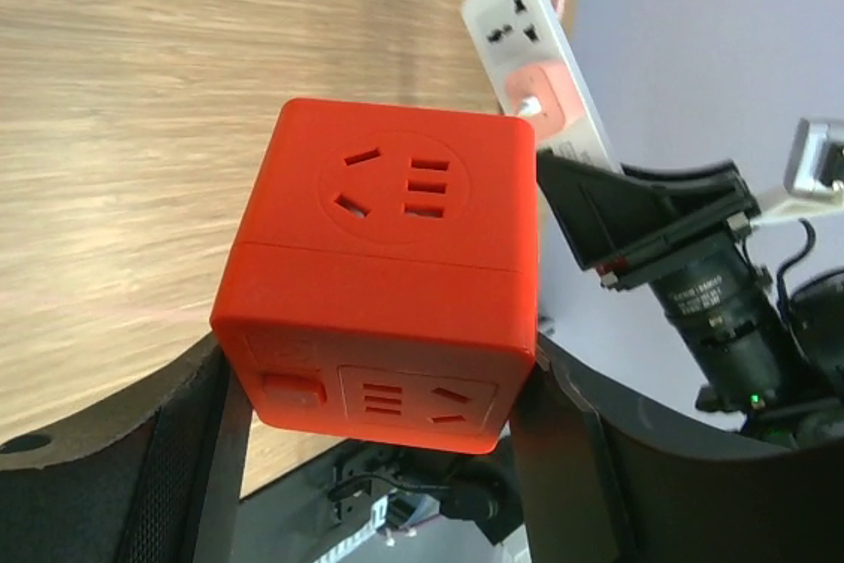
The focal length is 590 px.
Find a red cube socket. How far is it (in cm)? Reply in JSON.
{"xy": [377, 308], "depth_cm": 9.9}
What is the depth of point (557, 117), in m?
0.346
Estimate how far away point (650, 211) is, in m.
0.347
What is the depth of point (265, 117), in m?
0.373
